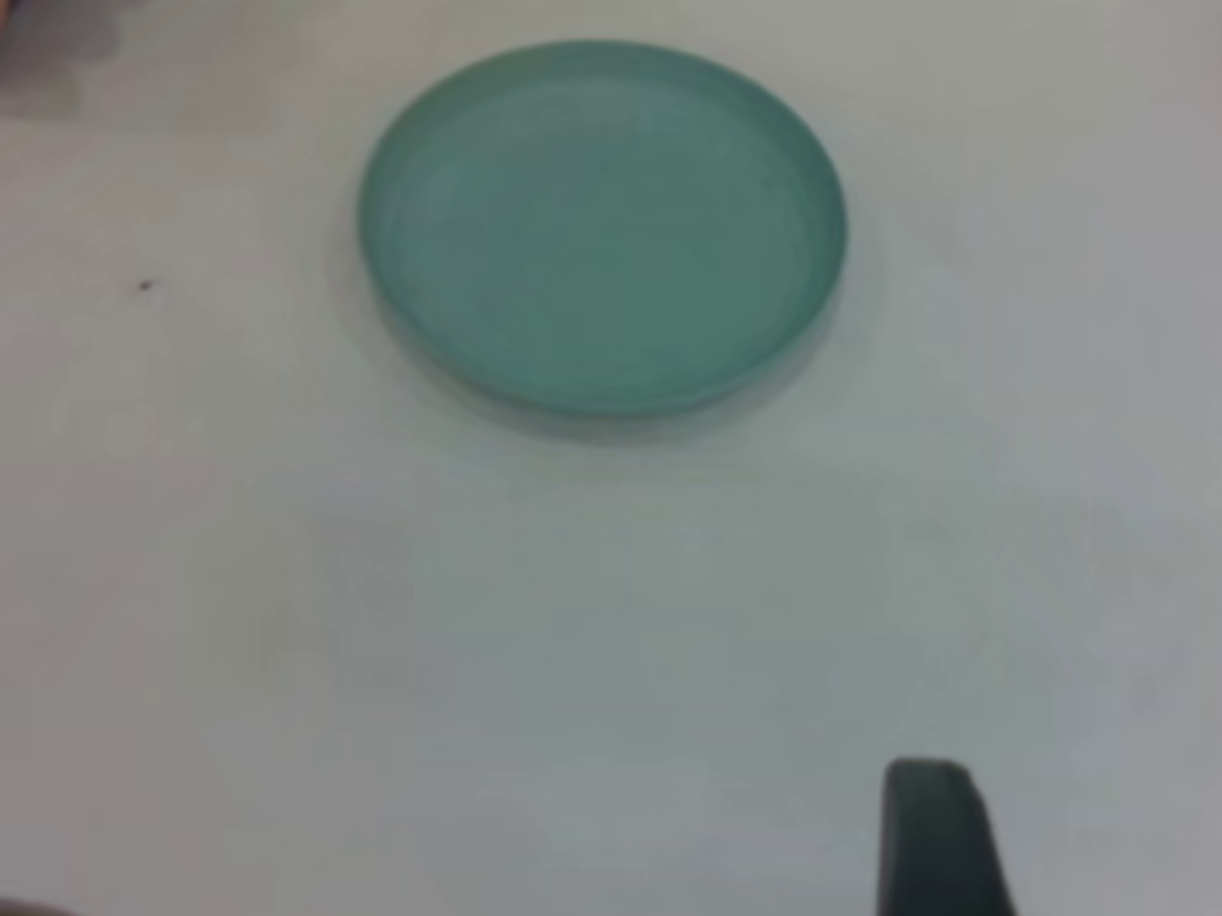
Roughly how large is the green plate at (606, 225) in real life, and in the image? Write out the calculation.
Physical size ≈ 20.5 cm
Opposite edges: (360, 227), (845, 227)
Apparent size = 845 - 360 = 485 px
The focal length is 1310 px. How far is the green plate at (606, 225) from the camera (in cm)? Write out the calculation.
Depth = focal length * physical size / apparent size = 1310 * 20.5 / 485 = 55.4 cm
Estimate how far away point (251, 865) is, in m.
0.43
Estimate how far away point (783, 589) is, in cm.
48.9
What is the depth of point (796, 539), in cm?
50.0
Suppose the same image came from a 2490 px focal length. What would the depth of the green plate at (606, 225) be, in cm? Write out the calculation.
Depth = focal length * physical size / apparent size = 2490 * 20.5 / 485 = 105.2 cm
